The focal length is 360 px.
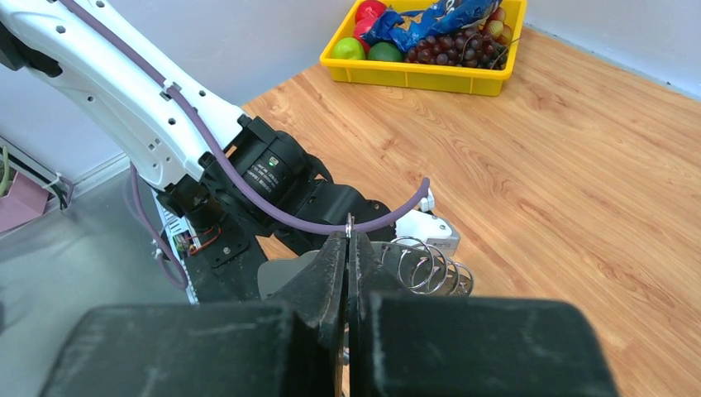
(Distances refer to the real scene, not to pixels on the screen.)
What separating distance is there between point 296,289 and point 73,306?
2.207 ft

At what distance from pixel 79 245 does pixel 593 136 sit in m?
0.914

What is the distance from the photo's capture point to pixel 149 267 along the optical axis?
1.929 feet

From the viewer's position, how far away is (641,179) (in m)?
0.508

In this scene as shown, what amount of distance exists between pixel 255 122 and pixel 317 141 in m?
0.390

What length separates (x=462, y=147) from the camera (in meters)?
0.605

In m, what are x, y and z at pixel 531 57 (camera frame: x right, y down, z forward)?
(0.366, -0.275, 0.696)

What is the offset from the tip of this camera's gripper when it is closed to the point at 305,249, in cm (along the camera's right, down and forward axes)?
(-3.2, 3.1, 17.9)

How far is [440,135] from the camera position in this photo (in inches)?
24.75

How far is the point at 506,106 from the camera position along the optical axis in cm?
63.7

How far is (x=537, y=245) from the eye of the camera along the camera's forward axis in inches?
19.05

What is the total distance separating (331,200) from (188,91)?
14.3cm

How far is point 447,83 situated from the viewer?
66.0 centimetres

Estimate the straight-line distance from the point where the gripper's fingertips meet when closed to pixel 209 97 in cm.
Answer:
19.8

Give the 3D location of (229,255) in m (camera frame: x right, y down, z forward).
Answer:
(-0.186, 0.093, 0.562)

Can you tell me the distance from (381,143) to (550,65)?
1.194ft

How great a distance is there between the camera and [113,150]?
29.82 inches

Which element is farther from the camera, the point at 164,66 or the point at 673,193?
the point at 673,193

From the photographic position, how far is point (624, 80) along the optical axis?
2.025 feet

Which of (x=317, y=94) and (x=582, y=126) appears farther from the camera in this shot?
(x=317, y=94)

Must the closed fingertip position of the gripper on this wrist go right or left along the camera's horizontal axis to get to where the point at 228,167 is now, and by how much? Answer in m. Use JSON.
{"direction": "left", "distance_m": 0.084}

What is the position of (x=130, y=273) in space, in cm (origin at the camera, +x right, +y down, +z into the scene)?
(-36.3, 12.9, 59.0)

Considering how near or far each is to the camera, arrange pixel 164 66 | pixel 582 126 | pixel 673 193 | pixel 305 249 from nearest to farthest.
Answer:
1. pixel 164 66
2. pixel 305 249
3. pixel 673 193
4. pixel 582 126

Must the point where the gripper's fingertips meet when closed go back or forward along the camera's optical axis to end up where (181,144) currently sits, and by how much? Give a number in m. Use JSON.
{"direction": "forward", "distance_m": 0.122}

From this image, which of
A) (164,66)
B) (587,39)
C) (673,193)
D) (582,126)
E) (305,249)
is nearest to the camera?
(164,66)

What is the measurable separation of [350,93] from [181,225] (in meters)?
0.417

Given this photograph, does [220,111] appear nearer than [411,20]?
Yes
